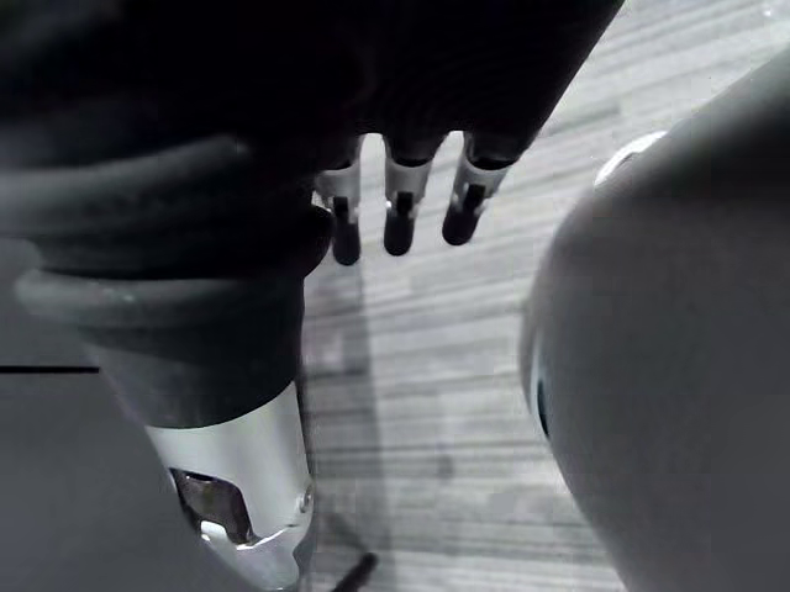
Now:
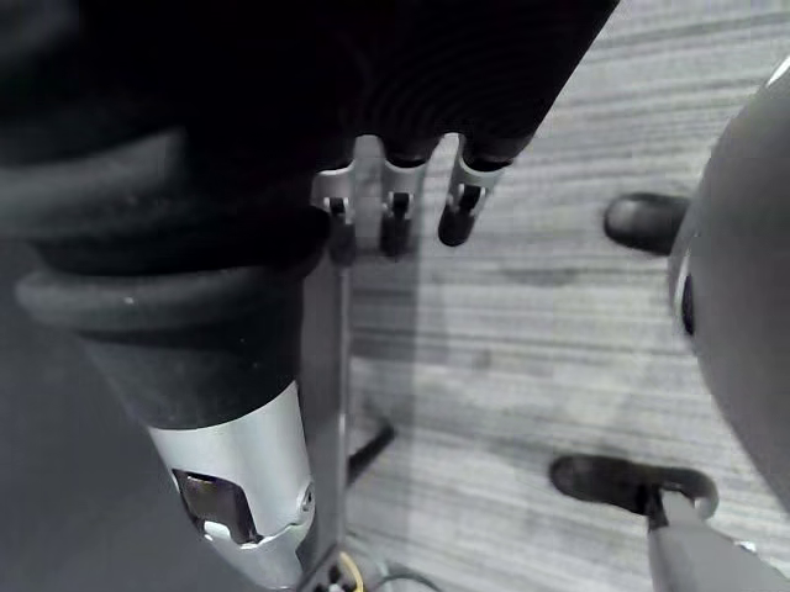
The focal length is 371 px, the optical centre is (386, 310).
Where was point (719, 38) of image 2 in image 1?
[572, 178]
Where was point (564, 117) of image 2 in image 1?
[470, 247]
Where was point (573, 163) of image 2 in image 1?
[484, 281]
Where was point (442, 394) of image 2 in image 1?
[412, 507]
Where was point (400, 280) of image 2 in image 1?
[358, 396]
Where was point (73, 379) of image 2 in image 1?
[27, 551]
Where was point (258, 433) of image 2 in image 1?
on the gripper
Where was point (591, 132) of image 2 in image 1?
[493, 256]
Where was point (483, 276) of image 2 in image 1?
[430, 384]
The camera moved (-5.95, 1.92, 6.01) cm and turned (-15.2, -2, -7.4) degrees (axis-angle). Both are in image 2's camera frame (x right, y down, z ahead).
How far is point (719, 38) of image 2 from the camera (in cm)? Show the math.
In image 1: (572, 178)
Lens distortion: too large to triangulate
Estimated depth ≈ 42.2 cm
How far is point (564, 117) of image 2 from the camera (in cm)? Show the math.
In image 1: (470, 247)
Lens distortion: small
Corrected for the turn = (470, 247) rotated by (15.2, 2, 7.4) degrees = (506, 151)
Disparity in x = 506 − 564 = -58 px
Pixels from centre = 506 − 386 = 120 px
Depth = (focal length × move right − pixels from centre × move ahead) / disparity = (371 × (-5.95) − 120 × 6.01) / (-58) = (-2207.45 − 721.2) / (-58) = -2928.65 / (-58) = 50.5 cm
